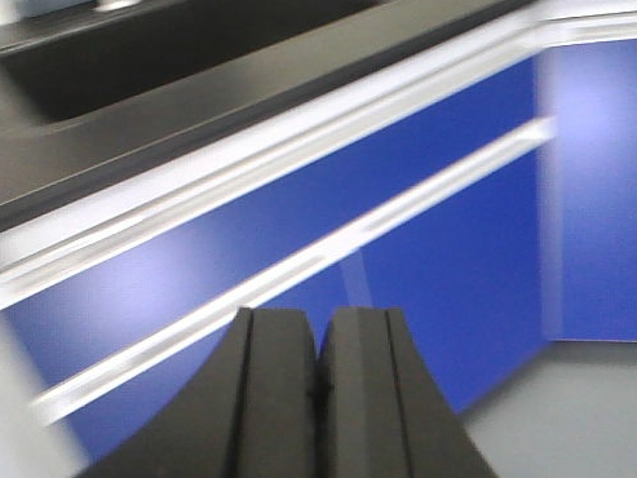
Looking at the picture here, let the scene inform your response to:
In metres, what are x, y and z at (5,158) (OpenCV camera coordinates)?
(-0.317, -0.083, 0.650)

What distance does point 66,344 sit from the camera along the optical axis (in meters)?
0.688

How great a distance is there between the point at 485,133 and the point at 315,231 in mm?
290

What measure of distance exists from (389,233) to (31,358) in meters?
0.456

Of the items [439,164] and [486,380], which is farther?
[486,380]

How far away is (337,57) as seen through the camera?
705 millimetres

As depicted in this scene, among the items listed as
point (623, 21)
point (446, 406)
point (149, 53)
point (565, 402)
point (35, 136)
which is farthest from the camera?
point (565, 402)

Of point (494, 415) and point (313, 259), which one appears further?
point (494, 415)

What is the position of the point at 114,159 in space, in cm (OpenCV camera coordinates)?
(-18.6, -7.3, 58.2)

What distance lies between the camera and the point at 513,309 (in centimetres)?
114.6

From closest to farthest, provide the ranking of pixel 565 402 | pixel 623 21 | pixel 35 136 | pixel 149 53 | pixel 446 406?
pixel 446 406 < pixel 35 136 < pixel 623 21 < pixel 149 53 < pixel 565 402

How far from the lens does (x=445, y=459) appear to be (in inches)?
3.25

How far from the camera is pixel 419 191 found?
86.0 cm

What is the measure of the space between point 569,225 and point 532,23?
375 millimetres

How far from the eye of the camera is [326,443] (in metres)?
0.087

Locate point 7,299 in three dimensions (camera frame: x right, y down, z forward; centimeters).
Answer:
(-29.8, 5.7, 62.4)

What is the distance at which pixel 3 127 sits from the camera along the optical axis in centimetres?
71.7

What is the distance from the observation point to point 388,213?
0.851 meters

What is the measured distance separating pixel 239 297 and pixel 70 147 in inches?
10.66

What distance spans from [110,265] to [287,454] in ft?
2.030

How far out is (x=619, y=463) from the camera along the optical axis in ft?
4.117

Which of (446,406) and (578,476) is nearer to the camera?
(446,406)

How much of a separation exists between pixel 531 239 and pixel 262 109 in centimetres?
61.3
